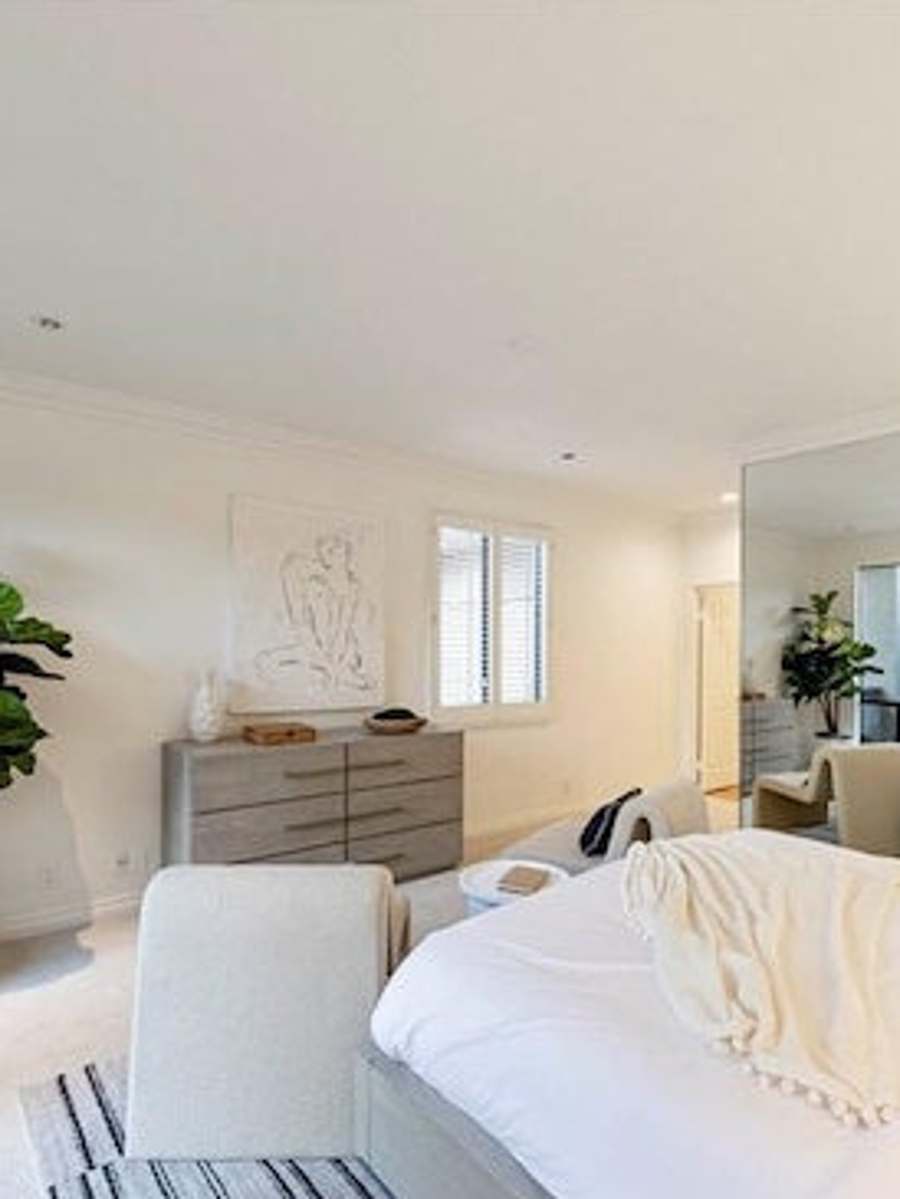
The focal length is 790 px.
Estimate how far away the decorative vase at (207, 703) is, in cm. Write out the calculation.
Opposite edges: (207, 671), (206, 742)
Physical size ~ 36.1 cm
Size in pixels = sqrt((207 - 206)**2 + (742 - 671)**2) = 71 px
Distance = focal length * physical size / size in pixels = 790 * 36.1 / 71 = 401.7 cm
